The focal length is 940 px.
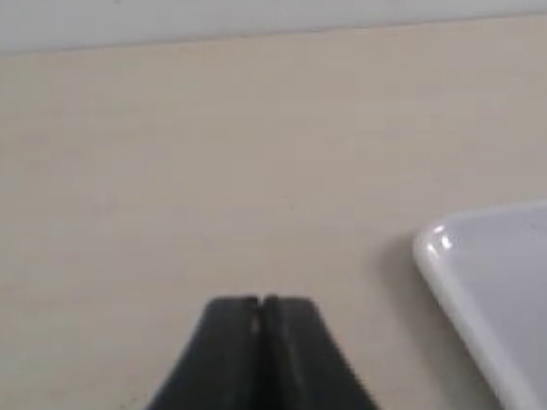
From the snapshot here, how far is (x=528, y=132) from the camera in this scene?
55.8 cm

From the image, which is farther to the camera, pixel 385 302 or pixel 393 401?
pixel 385 302

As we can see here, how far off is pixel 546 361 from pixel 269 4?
36.2 centimetres

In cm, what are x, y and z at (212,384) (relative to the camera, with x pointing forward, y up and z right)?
(9.4, -1.8, -0.6)

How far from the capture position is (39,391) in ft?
1.298

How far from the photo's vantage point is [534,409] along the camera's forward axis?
0.379 m

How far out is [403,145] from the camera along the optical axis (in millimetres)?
550

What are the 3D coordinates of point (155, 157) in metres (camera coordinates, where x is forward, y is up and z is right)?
(0.545, 0.028, -0.069)

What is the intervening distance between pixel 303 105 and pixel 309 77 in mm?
40

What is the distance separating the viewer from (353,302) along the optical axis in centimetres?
43.5

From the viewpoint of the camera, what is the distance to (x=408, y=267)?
45.5cm

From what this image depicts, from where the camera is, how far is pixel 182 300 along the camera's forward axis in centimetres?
43.9

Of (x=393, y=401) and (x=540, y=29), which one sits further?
(x=540, y=29)

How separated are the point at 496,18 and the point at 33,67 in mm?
344

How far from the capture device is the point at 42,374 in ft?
1.321

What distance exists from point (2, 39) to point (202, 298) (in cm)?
31.8

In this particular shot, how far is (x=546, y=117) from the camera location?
0.573m

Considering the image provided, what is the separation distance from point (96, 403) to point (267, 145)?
21.2cm

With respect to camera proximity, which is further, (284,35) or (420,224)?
(284,35)

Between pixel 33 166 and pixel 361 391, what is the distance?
1.543 ft

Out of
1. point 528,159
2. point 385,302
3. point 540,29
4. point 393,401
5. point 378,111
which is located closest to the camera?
point 393,401

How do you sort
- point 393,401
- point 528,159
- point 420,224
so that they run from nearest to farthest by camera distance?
point 393,401, point 420,224, point 528,159

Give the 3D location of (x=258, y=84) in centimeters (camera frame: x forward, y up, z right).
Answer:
(61.9, 8.0, -1.0)
